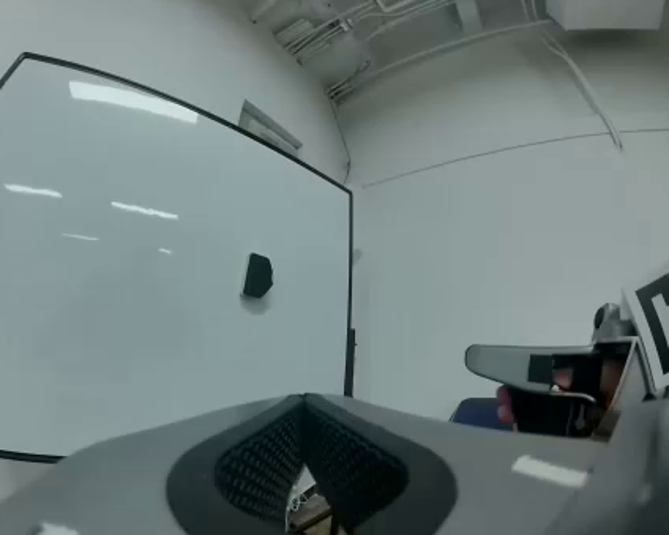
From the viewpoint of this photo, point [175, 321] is 0.43 metres away.
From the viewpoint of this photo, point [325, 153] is 1.60 metres away.
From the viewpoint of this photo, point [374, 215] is 1.60 metres away.
